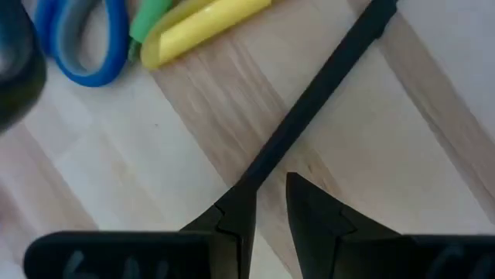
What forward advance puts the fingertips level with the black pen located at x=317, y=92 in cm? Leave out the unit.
1.0

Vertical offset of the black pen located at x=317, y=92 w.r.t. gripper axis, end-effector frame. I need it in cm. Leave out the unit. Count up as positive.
3.9

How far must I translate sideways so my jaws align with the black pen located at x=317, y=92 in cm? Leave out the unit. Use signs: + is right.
1.9

